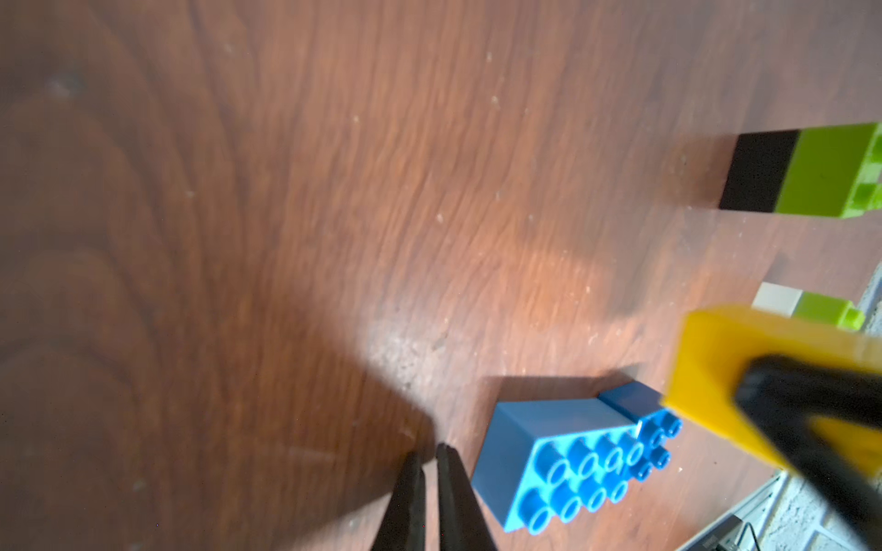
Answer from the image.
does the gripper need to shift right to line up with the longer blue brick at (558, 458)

Yes

